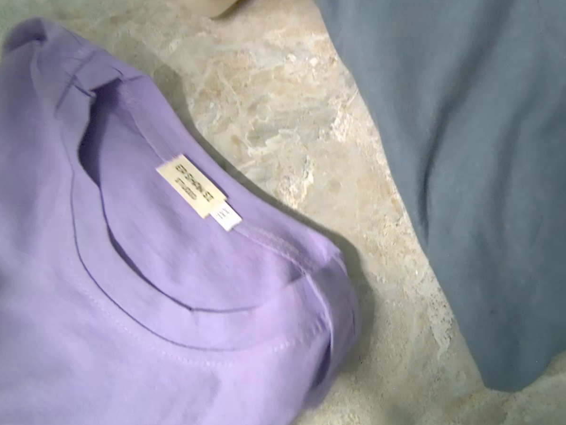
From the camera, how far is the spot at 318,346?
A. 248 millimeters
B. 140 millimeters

B

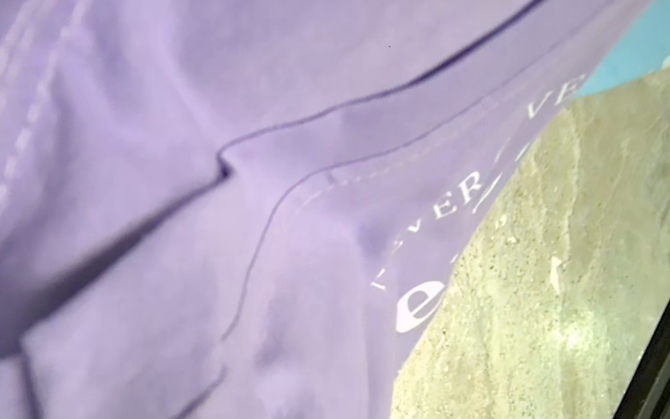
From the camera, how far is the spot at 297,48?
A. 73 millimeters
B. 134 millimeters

A

